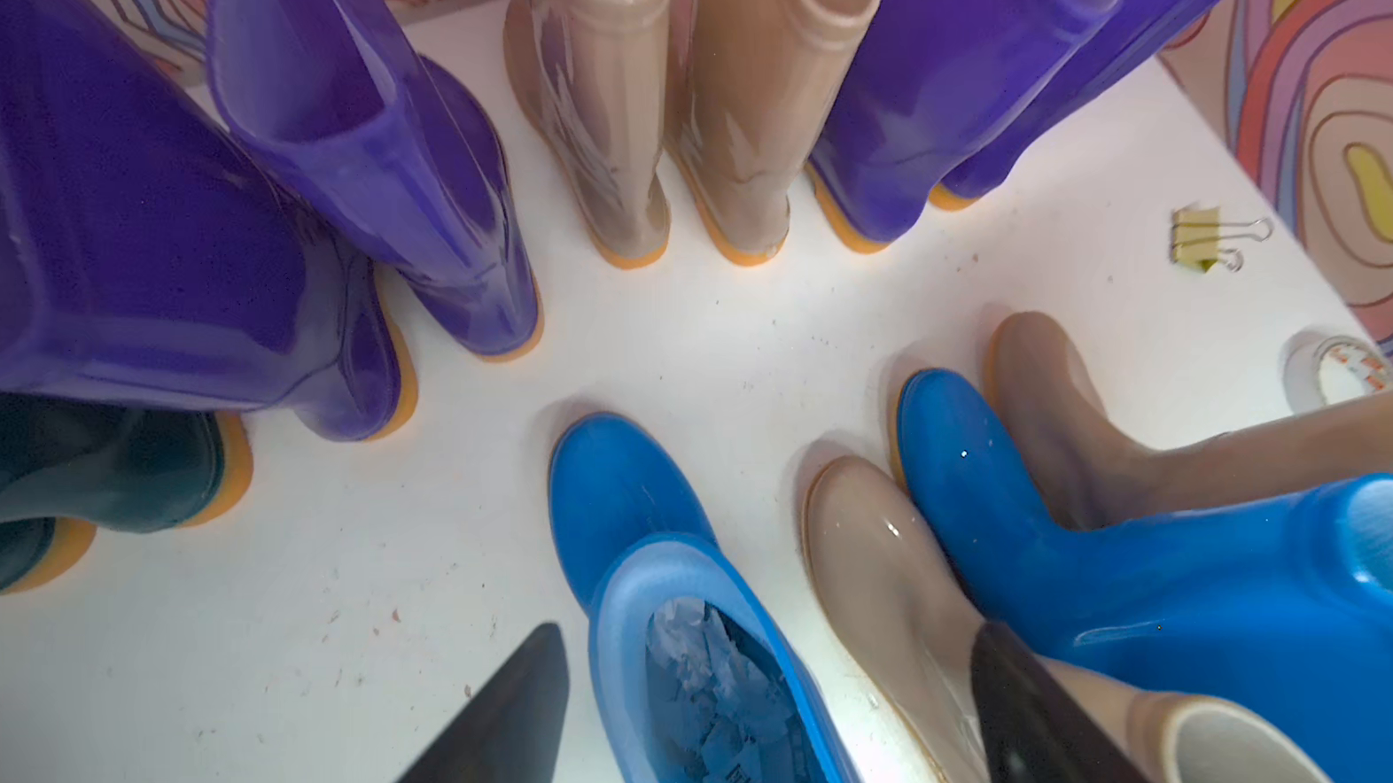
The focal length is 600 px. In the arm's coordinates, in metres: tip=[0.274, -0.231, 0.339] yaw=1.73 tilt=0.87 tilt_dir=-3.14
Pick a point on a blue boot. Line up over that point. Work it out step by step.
Blue boot: at (739, 778)
Going straight down, the gripper lands at: (691, 609)
Gap right in the image ≈ 0.022 m
Gap up in the image ≈ -0.061 m
Image right, in the arm's axes = (cos(yaw), sin(yaw)) = (cos(1.73), sin(1.73)) = (-0.159, 0.987)
Image up, in the arm's axes = (-sin(yaw), cos(yaw)) = (-0.987, -0.159)
Move = gap right × image right + gap up × image up = 0.022 × (-0.159, 0.987) + (-0.061) × (-0.987, -0.159) = (0.057, 0.031) m
Target = tip + move = (0.274, -0.231) + (0.057, 0.031) = (0.331, -0.200) m
Distance to move = √(0.057² + 0.031²) = 0.065 m
Lined up to begin with (within 0.02 m)? 0.065 ≥ 0.02, so no
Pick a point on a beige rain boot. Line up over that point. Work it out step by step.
Beige rain boot: at (1229, 770)
Going straight down, the gripper lands at: (691, 609)
Gap right in the image ≈ 0.146 m
Gap up in the image ≈ -0.036 m
Image right, in the arm's axes = (cos(yaw), sin(yaw)) = (cos(1.73), sin(1.73)) = (-0.159, 0.987)
Image up, in the arm's axes = (-sin(yaw), cos(yaw)) = (-0.987, -0.159)
Move = gap right × image right + gap up × image up = 0.146 × (-0.159, 0.987) + (-0.036) × (-0.987, -0.159) = (0.012, 0.150) m
Target = tip + move = (0.274, -0.231) + (0.012, 0.150) = (0.286, -0.081) m
Distance to move = √(0.012² + 0.150²) = 0.150 m
Lined up to begin with (within 0.02 m)? 0.150 ≥ 0.02, so no
